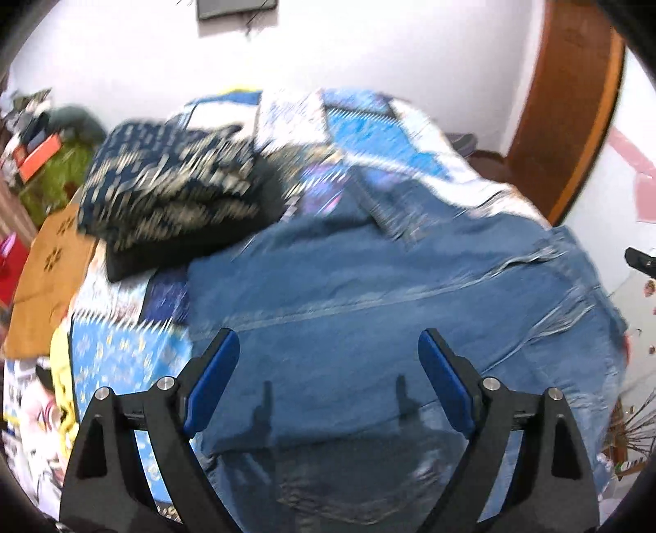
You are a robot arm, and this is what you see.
distance camera to the spot at pixel [392, 192]: 315 mm
Euclidean the spot at pixel [299, 472]–the spot at pixel [447, 161]: 658 mm
the spot at pixel [299, 472] depth (from camera): 125 mm
true distance the spot at pixel [485, 85] to the spot at pixel [294, 274]: 2015 mm
